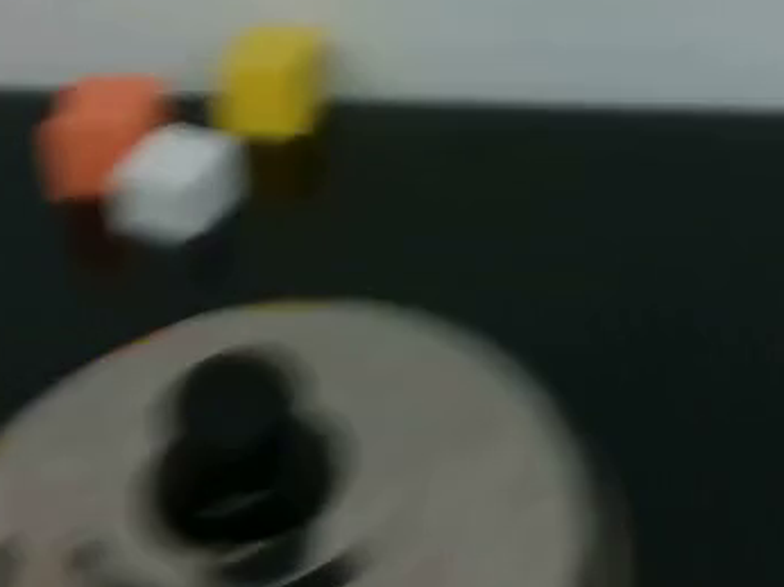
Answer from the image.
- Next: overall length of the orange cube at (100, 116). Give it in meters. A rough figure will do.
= 0.06
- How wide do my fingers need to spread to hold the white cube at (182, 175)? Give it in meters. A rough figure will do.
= 0.05
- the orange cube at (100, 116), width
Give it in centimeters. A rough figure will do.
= 4
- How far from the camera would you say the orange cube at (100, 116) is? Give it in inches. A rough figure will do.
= 22
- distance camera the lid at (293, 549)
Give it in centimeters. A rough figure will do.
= 36
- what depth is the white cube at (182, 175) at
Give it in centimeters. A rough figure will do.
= 53
